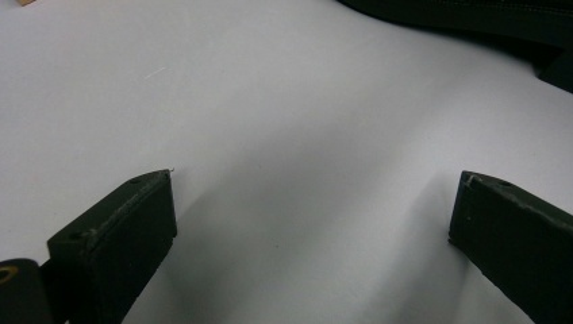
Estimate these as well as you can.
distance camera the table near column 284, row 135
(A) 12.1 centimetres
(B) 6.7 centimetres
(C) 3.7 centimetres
(A)
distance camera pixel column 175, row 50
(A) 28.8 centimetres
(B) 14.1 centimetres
(B)
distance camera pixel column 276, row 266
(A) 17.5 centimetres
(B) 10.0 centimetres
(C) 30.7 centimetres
(B)
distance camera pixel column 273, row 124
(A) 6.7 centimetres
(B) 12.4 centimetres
(B)
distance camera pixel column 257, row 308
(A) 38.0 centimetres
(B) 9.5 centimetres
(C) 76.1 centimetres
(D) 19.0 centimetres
(B)
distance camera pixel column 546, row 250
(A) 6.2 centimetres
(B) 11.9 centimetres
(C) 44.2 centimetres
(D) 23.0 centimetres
(A)
